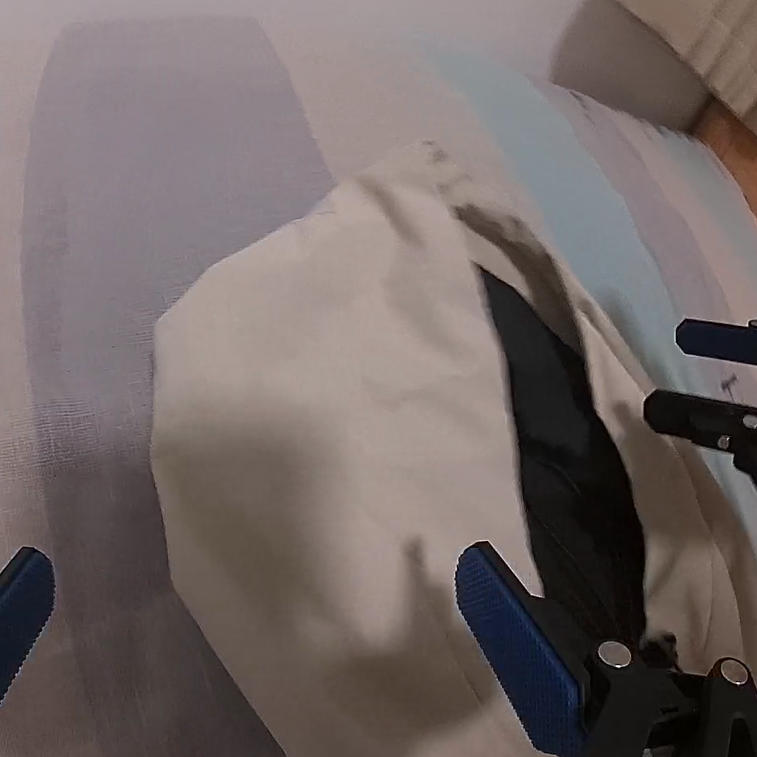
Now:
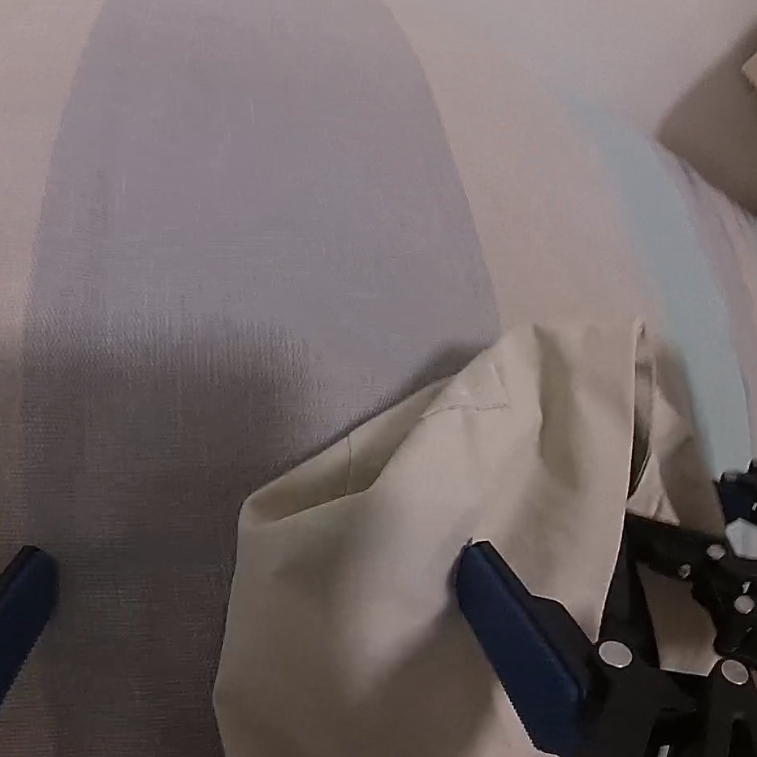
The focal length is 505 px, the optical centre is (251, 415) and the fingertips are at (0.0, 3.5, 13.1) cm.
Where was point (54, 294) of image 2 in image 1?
[39, 309]
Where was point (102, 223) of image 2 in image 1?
[68, 248]
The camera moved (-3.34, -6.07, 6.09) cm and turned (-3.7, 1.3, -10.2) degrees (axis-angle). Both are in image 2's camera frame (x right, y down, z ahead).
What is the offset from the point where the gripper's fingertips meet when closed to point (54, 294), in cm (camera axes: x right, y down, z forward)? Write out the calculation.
In image 1: (39, 309)
Lens distortion: too large to triangulate
Estimated depth ~ 12.4 cm
Right of the camera ~ -5.2 cm
Down from the camera ~ -3.2 cm
Offset = (right, down, depth) - fingertips = (-5.2, -3.2, 12.4) - (0.0, 3.5, 13.1) = (-5.2, -6.7, -0.7) cm
Between the fingers? no
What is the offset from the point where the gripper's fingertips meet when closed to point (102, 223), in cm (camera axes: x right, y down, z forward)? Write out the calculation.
In image 1: (68, 248)
Lens distortion: too large to triangulate
Estimated depth ~ 13.0 cm
Right of the camera ~ -4.2 cm
Down from the camera ~ -5.4 cm
Offset = (right, down, depth) - fingertips = (-4.2, -5.4, 13.0) - (0.0, 3.5, 13.1) = (-4.2, -8.9, -0.1) cm
Between the fingers? no
